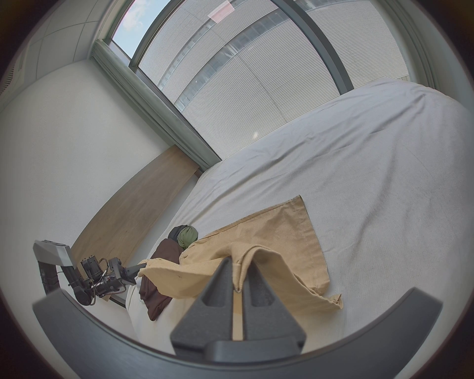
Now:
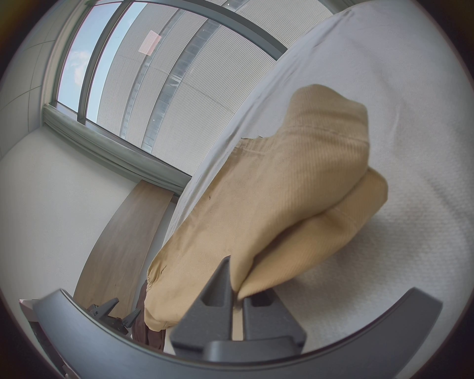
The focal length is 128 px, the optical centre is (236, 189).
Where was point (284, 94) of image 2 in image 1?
[328, 169]
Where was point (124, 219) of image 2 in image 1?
[150, 176]
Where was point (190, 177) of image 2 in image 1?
[219, 159]
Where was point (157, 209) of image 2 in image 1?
[181, 177]
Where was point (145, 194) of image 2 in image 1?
[174, 159]
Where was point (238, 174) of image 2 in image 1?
[279, 212]
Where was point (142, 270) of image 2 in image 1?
[153, 225]
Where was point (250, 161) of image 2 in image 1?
[289, 210]
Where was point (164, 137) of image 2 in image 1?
[210, 115]
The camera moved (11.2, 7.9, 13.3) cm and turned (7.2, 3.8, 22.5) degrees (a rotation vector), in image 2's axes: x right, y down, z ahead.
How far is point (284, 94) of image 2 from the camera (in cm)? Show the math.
Match in image 1: (328, 169)
Lens distortion: too large to triangulate
Depth by eye ~ 20.7 cm
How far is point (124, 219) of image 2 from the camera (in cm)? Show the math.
Match in image 1: (150, 176)
Lens distortion: too large to triangulate
Depth by eye ~ 81.7 cm
